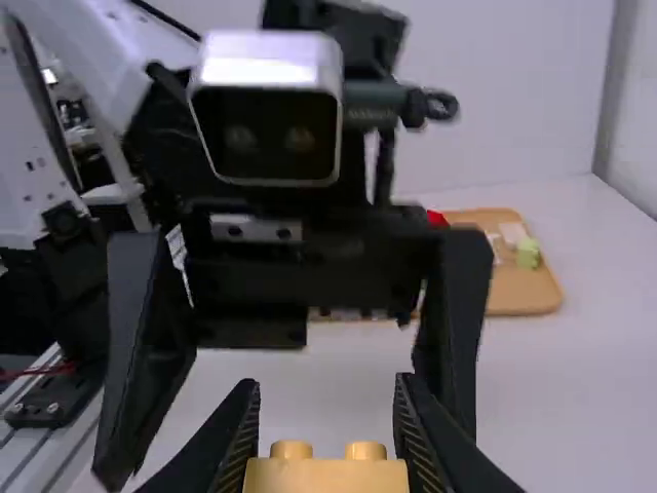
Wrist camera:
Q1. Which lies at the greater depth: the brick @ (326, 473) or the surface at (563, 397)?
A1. the surface at (563, 397)

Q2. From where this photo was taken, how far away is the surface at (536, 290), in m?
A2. 0.483 m

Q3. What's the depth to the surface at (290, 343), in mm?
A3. 180 mm

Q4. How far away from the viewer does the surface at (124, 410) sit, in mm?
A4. 112 mm

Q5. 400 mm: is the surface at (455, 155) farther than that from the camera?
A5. yep

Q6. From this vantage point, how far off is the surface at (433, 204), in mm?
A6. 752 mm

